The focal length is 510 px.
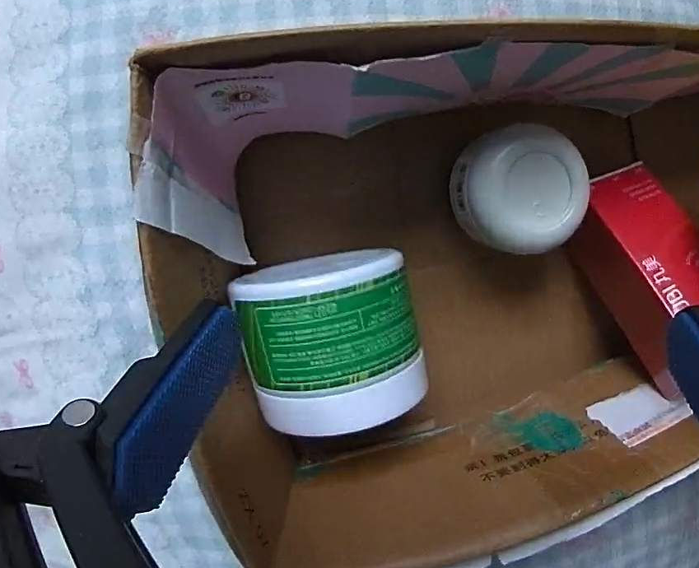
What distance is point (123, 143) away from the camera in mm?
214

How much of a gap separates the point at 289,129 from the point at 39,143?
13.1 cm

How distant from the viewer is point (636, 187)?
20.0 centimetres

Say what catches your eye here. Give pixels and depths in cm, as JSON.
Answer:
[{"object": "red carton", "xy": [662, 268], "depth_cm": 18.6}, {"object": "green-labelled jar", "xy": [333, 342], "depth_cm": 16.7}, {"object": "cardboard box", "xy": [421, 531], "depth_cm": 16.6}, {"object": "white-lidded jar", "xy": [520, 186], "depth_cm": 18.9}]

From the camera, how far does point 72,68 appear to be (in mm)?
206

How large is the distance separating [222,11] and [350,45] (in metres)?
0.116

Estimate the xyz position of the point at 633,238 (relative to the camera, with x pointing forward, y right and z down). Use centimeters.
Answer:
(19.3, 12.1, -1.6)

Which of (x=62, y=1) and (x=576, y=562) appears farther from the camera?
(x=576, y=562)

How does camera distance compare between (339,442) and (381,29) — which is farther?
(339,442)

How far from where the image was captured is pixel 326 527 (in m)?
0.177

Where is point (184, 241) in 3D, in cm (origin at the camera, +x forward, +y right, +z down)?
(14.8, -5.0, -1.1)

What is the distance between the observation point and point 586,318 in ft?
0.795

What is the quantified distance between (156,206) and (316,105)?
75 millimetres

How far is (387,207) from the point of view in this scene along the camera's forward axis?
0.734 feet

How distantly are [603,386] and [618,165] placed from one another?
4.52 inches

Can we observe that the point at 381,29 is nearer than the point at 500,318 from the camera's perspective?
Yes

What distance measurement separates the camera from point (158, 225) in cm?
12.9

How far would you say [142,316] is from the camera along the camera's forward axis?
228 millimetres
